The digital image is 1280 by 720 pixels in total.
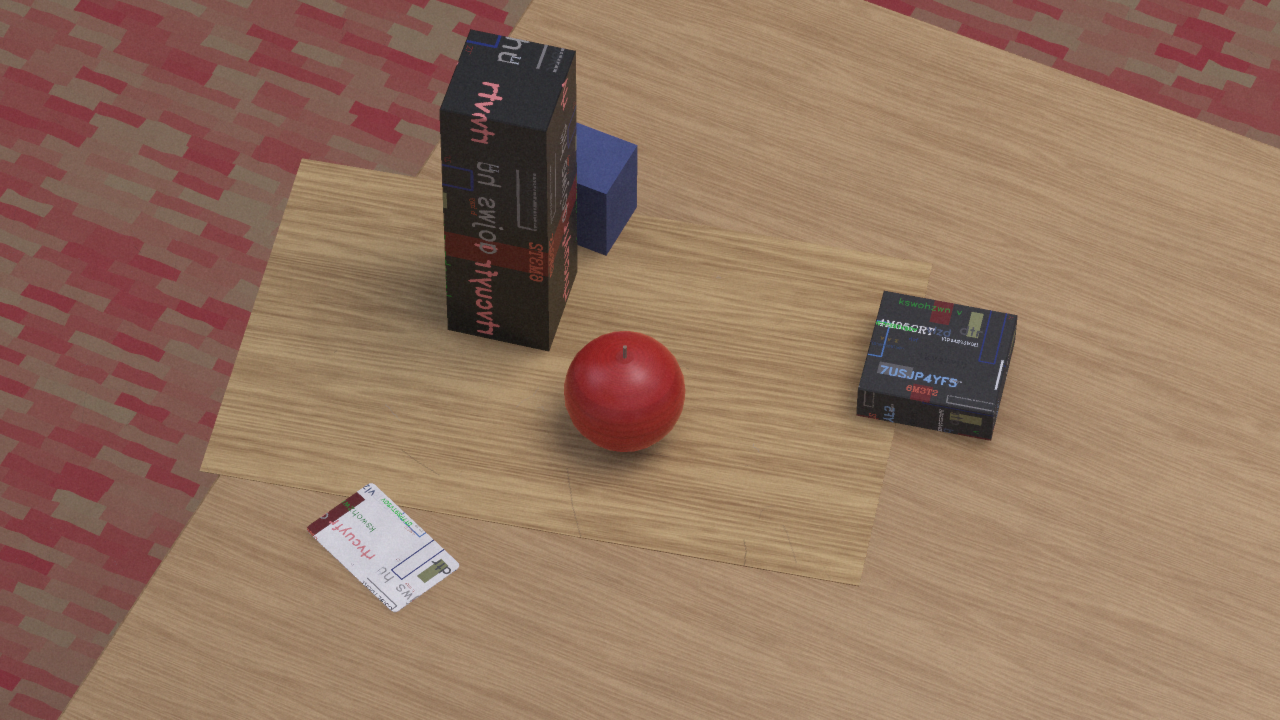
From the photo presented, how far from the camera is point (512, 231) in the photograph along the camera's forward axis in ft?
10.647

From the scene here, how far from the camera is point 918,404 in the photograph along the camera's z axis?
10.754ft

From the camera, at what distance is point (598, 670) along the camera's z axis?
3183 mm

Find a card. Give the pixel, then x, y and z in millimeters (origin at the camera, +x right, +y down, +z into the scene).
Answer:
(383,547), at (-158, 116, 3237)

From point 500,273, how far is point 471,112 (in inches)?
5.81

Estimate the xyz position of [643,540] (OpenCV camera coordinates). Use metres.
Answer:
(0.002, 0.112, 3.242)

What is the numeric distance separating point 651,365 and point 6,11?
160.4cm

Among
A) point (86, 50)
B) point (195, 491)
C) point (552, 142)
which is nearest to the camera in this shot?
point (552, 142)

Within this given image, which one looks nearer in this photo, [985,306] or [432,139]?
[985,306]

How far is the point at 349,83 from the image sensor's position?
4.655 meters

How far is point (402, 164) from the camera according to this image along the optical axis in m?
4.597

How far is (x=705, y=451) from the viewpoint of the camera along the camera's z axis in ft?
10.776

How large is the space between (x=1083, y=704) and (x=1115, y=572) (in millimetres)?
101

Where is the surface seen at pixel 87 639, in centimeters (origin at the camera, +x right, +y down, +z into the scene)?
(-45.1, 22.8, 428.5)

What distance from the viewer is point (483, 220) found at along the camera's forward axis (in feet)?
10.644

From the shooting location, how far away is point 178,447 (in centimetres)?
440.6

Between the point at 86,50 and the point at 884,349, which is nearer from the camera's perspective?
the point at 884,349

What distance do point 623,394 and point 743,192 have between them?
238mm
